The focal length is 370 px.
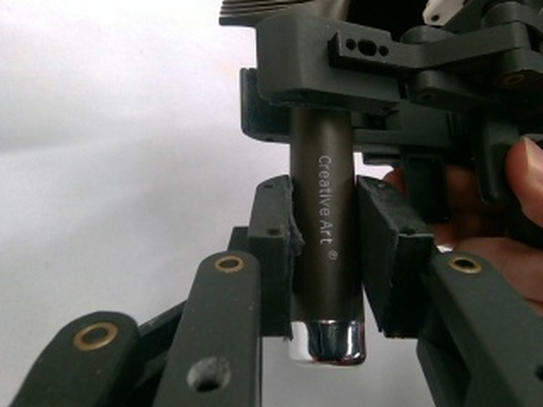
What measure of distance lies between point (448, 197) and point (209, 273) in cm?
12.0

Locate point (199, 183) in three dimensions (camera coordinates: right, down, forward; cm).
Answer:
(-4.2, -1.1, 21.9)

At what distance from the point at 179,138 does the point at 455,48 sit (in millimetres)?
173

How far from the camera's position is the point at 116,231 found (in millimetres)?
167

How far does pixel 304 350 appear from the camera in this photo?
0.088 meters

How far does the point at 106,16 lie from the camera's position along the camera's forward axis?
27.2 cm

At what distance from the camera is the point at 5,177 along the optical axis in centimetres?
15.3

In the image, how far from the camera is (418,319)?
3.13 inches

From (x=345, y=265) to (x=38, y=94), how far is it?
0.599 ft

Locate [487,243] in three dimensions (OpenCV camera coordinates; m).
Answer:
(0.082, 0.015, 0.136)

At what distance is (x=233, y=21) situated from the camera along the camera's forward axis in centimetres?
13.3

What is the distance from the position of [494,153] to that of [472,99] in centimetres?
2.2

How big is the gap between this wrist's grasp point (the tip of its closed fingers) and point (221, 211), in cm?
11.3

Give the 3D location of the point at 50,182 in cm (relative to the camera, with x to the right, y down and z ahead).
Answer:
(-9.6, -0.9, 16.3)

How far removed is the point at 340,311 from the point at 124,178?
141mm

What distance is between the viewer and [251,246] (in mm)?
77

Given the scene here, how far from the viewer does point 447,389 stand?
0.064 meters

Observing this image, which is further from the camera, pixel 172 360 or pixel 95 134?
pixel 95 134

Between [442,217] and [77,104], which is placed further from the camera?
[77,104]

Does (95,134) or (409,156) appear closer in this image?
(409,156)

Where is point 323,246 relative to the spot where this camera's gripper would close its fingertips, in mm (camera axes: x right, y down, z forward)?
(-1, 9, -19)

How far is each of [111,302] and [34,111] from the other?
106mm

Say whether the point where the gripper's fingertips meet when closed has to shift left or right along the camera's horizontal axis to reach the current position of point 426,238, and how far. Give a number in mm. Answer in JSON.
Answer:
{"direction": "right", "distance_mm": 17}

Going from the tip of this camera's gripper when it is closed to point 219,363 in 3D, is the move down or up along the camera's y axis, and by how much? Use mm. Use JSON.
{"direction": "down", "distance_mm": 20}

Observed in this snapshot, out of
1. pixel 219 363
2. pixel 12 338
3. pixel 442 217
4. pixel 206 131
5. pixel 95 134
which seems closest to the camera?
pixel 219 363

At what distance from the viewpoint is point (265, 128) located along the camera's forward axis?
127 millimetres

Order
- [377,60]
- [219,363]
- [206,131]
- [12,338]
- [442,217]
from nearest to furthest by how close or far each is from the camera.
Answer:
[219,363], [377,60], [12,338], [442,217], [206,131]
